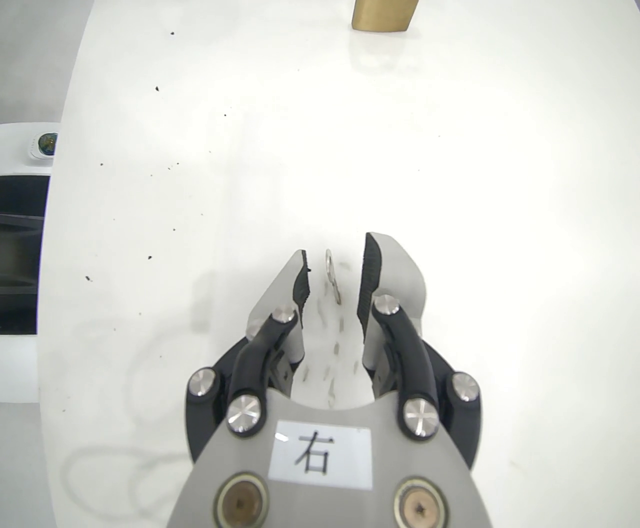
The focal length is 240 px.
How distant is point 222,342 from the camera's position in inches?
5.42

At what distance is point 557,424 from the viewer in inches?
5.72

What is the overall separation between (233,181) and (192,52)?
10.9 cm

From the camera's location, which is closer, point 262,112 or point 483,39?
point 262,112

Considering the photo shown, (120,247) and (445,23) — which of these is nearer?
(120,247)

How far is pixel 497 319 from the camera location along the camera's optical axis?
15.2 centimetres

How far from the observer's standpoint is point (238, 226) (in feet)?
0.490

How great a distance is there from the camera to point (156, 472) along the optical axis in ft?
0.408

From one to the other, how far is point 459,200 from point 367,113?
0.088m

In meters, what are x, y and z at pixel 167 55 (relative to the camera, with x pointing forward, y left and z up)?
(0.165, 0.115, 0.142)

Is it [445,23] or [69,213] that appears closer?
[69,213]

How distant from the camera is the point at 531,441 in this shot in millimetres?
142

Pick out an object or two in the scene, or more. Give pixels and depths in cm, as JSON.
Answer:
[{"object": "padlock", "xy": [383, 14], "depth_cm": 16.6}, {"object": "small silver key", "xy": [333, 280], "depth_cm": 14.5}]

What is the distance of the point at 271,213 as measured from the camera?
0.152 metres

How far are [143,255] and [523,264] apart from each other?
0.820 feet

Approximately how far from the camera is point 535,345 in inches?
5.96

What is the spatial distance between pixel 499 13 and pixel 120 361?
0.393 meters

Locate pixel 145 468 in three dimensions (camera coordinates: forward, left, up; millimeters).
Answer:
(124, 105, -131)
